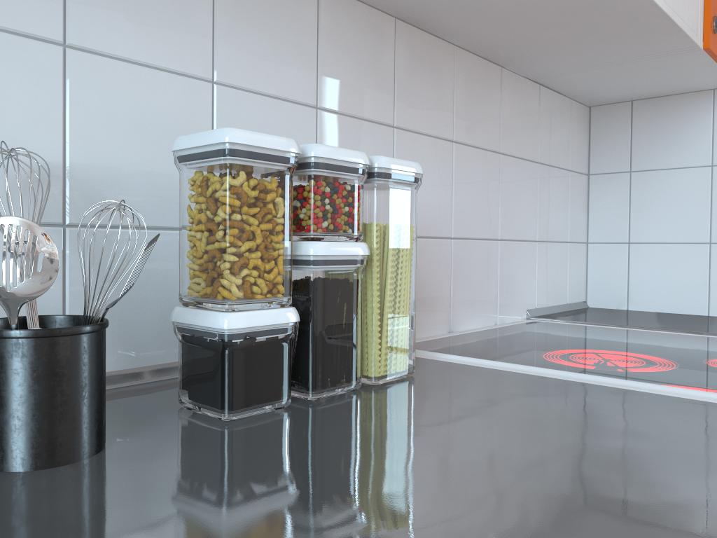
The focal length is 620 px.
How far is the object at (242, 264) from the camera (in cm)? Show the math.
Opposite edges: (236, 128), (235, 419)
Real size ≈ 31.8 cm
Size in pixels = √((236 - 235)² + (419 - 128)²) = 291 px
Depth = focal length × real size / size in pixels = 620 × 31.8 / 291 = 67.8 cm
